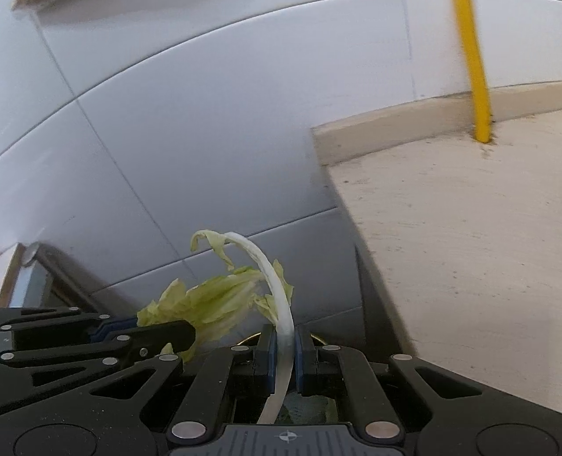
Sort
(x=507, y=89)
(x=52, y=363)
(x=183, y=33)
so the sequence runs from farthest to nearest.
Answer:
(x=507, y=89)
(x=183, y=33)
(x=52, y=363)

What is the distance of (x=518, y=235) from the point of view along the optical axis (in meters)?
0.219

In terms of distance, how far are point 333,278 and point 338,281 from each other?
14 mm

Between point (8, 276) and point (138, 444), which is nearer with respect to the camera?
point (138, 444)

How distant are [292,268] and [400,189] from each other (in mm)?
223

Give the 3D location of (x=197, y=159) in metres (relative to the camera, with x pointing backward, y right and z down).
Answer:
(-0.332, -0.087, -0.073)

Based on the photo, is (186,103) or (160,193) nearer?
(186,103)

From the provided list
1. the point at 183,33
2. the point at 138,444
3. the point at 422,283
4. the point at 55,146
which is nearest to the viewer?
the point at 138,444

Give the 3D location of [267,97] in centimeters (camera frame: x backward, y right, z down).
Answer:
(-30.2, -1.3, -12.7)

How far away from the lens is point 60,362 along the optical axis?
109mm

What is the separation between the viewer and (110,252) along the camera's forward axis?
15.25 inches

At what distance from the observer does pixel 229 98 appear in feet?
0.972

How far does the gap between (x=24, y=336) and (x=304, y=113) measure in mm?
302

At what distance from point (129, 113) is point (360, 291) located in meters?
0.433

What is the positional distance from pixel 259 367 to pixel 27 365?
0.107m

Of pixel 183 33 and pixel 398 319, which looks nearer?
pixel 398 319

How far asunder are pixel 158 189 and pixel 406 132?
278 mm

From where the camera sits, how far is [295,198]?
388 mm

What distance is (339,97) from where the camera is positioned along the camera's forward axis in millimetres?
313

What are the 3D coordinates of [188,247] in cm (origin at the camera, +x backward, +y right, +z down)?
(-41.1, -11.8, 2.4)

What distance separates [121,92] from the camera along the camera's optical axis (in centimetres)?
26.6

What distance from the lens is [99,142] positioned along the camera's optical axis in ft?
0.963

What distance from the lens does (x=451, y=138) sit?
12.88 inches
